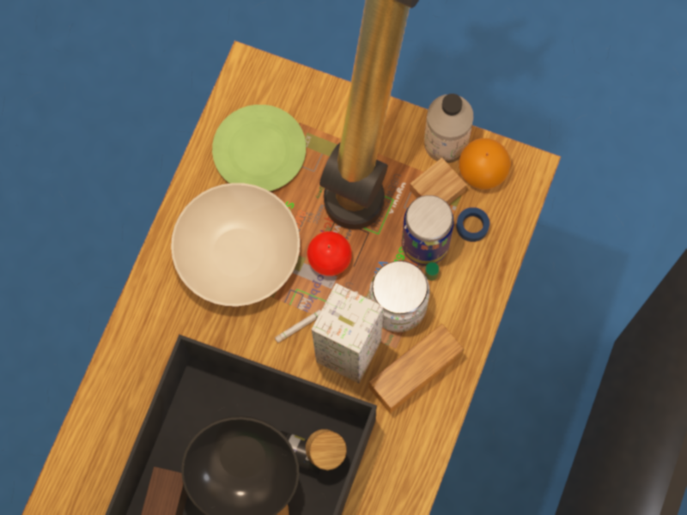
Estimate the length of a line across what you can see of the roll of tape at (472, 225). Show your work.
True size ≈ 5.4 cm
Edges: (472, 207), (472, 241)
Size in pixels = 241 − 207 = 34 px
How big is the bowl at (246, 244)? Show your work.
True size ≈ 19.2 cm
Edges: (172, 244), (299, 244)
Size in pixels = 299 − 172 = 127 px
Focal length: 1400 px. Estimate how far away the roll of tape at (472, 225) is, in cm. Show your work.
Depth = focal length × true size / size in pixels = 1400 × 5.4 / 34 = 222.4 cm
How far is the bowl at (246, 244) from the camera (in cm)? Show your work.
Depth = focal length × true size / size in pixels = 1400 × 19.2 / 127 = 211.7 cm
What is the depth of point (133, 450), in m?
1.95
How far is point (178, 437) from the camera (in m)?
2.07
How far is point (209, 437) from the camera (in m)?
1.97
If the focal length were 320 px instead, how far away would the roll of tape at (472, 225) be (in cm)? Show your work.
Depth = focal length × true size / size in pixels = 320 × 5.4 / 34 = 50.8 cm
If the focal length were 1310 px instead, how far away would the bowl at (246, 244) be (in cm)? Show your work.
Depth = focal length × true size / size in pixels = 1310 × 19.2 / 127 = 198.0 cm
